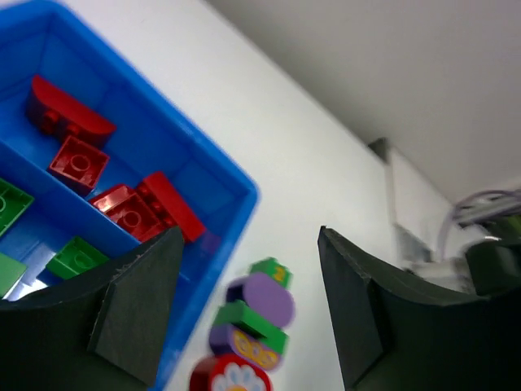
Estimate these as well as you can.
(1) Reading the image from its top edge downward, does the red lego near [53, 110] come before the lime brick near [270, 266]?
Solution: Yes.
(2) Reading the photo row by row from the bottom, which of the lime brick near [270, 266] or the red lego near [53, 110] would you reach first?
Solution: The lime brick.
(3) Suppose a straight sweep across the picture passes the red lego near [53, 110] and then the lime brick near [270, 266]. Does it end on the right or left side?
Solution: Right.
(4) Which way, right or left in the camera's view, would the green brick near [78, 257] move if kicked on the side turned away from the lime brick near [270, 266]?
Solution: Right.
(5) If you counted objects on each side of the photo's vertical midline, which side's count, right or left, would leave out the green brick near [78, 257]?
Solution: Right.
